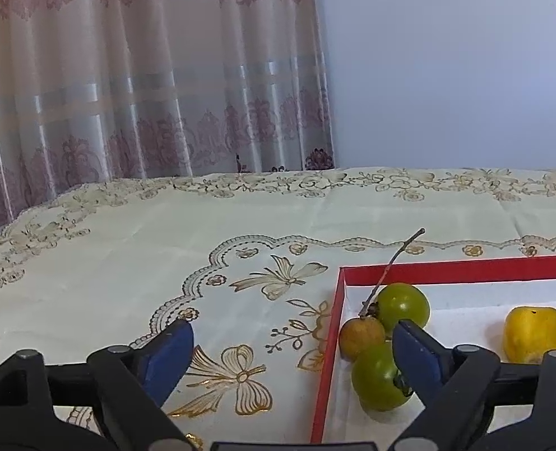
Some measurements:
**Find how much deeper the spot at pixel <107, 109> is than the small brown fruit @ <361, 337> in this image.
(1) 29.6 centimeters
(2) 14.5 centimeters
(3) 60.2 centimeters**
3

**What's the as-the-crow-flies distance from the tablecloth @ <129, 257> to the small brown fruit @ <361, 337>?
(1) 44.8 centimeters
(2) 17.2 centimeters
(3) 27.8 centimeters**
3

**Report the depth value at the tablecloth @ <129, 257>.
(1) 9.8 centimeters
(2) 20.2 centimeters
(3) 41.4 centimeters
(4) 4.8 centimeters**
3

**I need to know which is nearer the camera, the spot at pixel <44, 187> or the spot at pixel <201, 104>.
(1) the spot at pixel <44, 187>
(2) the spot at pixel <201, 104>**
1

